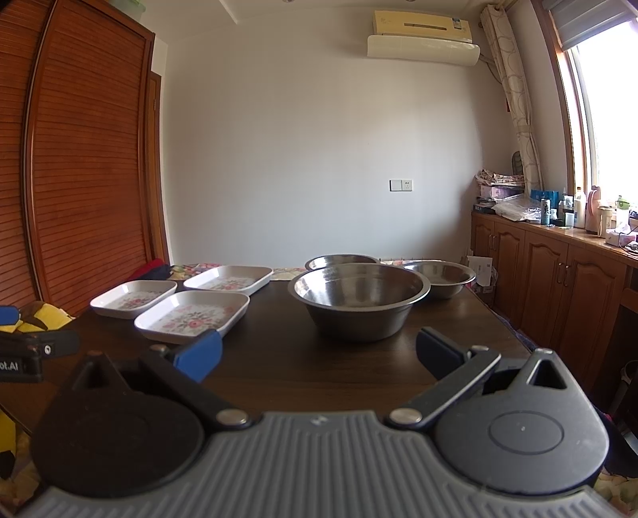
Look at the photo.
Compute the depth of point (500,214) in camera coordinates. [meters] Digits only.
1.733
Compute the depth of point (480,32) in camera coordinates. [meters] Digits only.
1.684
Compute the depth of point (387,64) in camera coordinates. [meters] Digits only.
1.911
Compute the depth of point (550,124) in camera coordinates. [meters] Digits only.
1.375
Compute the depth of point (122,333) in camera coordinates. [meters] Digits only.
0.344
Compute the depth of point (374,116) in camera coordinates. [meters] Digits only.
2.032
